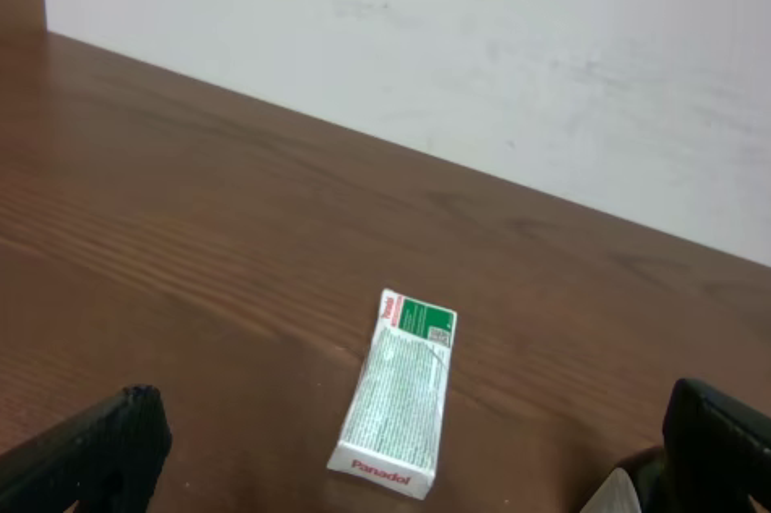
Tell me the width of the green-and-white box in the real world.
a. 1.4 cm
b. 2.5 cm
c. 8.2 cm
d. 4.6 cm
d
